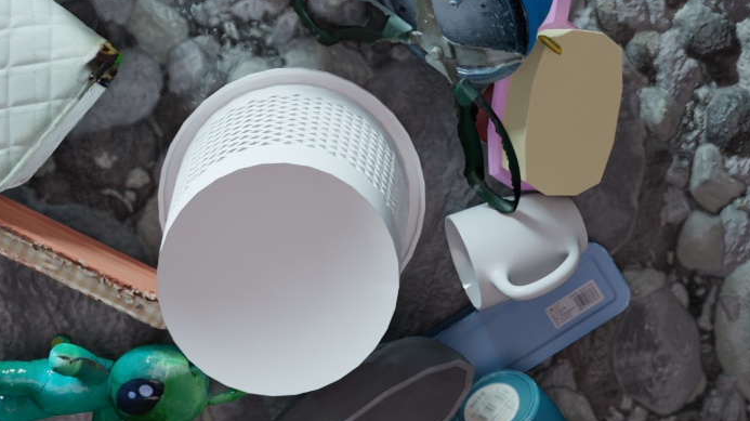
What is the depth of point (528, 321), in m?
0.743
